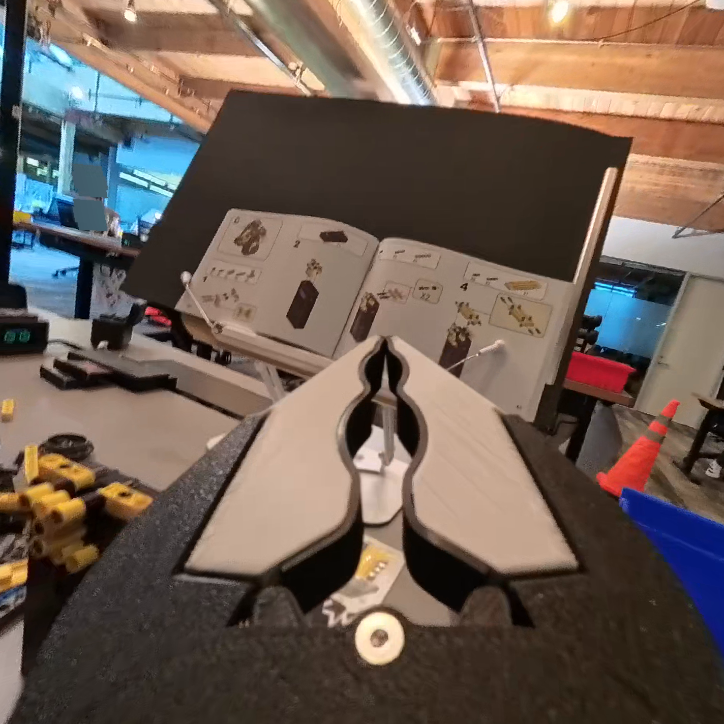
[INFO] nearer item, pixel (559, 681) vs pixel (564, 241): pixel (559, 681)
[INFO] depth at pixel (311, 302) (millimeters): 386
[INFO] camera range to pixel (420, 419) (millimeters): 96
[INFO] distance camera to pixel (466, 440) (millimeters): 87
